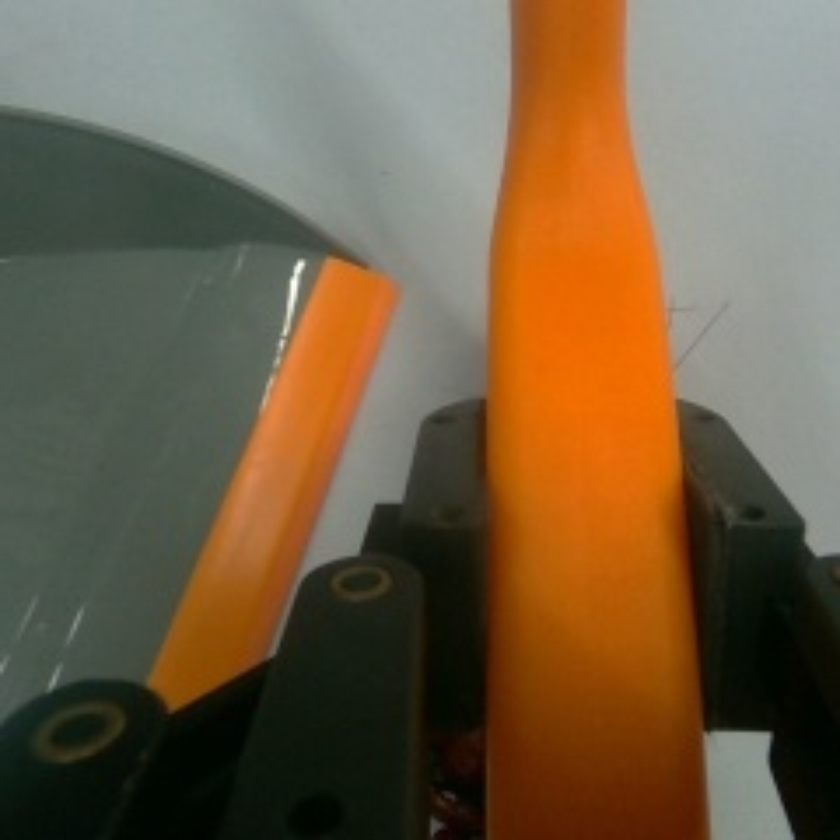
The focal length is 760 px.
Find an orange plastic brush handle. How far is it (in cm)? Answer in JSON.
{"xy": [596, 694], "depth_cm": 7.6}
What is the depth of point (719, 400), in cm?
16.1
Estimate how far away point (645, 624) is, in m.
0.078
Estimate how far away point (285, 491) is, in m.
0.143
